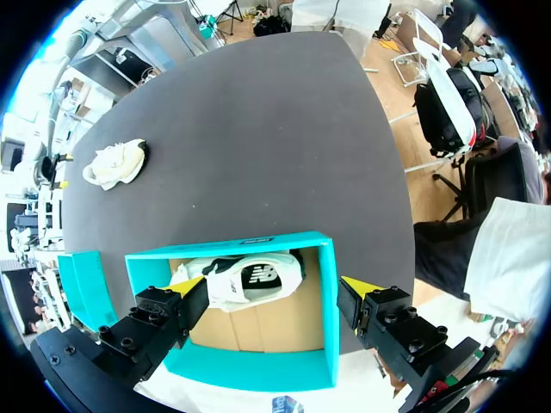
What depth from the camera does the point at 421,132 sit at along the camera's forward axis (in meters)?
1.009

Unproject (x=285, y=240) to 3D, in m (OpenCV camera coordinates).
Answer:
(0.017, 0.043, 0.263)

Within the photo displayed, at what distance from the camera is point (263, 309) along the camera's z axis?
0.358 m

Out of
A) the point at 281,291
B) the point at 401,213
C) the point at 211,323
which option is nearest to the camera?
the point at 281,291

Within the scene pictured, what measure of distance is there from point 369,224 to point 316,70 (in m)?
0.423

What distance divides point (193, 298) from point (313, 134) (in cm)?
38.1

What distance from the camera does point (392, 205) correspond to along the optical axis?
13.42 inches

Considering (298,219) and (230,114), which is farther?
(230,114)

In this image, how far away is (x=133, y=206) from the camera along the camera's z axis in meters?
0.422

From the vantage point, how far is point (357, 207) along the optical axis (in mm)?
351

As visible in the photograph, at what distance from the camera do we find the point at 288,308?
35.2 cm

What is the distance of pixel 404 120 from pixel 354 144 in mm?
1228

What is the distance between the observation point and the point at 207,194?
15.41 inches

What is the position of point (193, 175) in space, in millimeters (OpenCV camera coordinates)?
(-191, -83, 399)

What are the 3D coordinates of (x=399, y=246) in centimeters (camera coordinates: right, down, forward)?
(28.5, 8.0, 33.4)

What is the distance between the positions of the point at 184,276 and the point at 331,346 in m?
0.295

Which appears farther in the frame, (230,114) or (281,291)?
(230,114)

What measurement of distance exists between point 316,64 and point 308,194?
1.249ft

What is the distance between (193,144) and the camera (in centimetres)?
40.4

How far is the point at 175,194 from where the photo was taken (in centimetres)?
40.3

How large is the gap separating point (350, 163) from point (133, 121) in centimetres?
71.1

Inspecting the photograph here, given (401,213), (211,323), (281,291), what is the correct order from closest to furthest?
(281,291) < (401,213) < (211,323)
